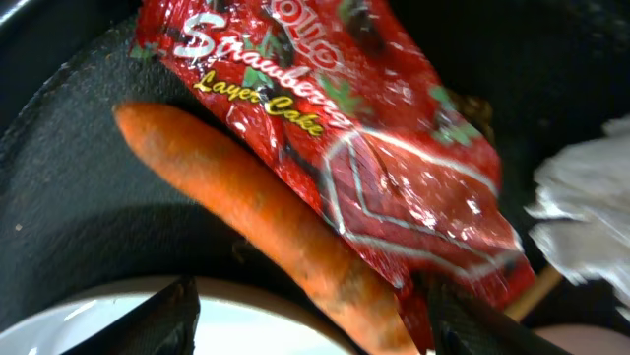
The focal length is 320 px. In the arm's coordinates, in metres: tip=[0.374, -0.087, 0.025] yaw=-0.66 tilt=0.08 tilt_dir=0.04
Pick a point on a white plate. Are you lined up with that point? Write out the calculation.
White plate: pixel (252, 323)
Going straight down, the gripper lands at: (311, 277)
Offset right in the image: about -0.025 m
Offset up in the image: about -0.043 m
Image right, in the arm's axes = (cos(yaw), sin(yaw)) = (cos(-0.66), sin(-0.66)) = (0.790, -0.613)
Image up, in the arm's axes = (-sin(yaw), cos(yaw)) = (0.613, 0.790)
Move = offset right * image right + offset up * image up = -0.025 * (0.790, -0.613) + (-0.043) * (0.613, 0.790) = (-0.046, -0.019) m
New position = tip + move = (0.374, -0.087) + (-0.046, -0.019) = (0.328, -0.106) m
Distance to move = sqrt((-0.046)^2 + (-0.019)^2) = 0.050 m
Lined up (within 0.02 m)? 0.050 >= 0.02, so no
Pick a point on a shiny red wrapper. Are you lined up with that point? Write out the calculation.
Shiny red wrapper: pixel (307, 70)
Going straight down, the gripper lands at: (311, 277)
Offset right in the image: about -0.001 m
Offset up in the image: about 0.061 m
Image right, in the arm's axes = (cos(yaw), sin(yaw)) = (cos(-0.66), sin(-0.66)) = (0.790, -0.613)
Image up, in the arm's axes = (-sin(yaw), cos(yaw)) = (0.613, 0.790)
Move = offset right * image right + offset up * image up = -0.001 * (0.790, -0.613) + 0.061 * (0.613, 0.790) = (0.037, 0.049) m
New position = tip + move = (0.374, -0.087) + (0.037, 0.049) = (0.411, -0.038) m
Distance to move = sqrt(0.037^2 + 0.049^2) = 0.061 m
Lined up (within 0.02 m)? 0.061 >= 0.02, so no
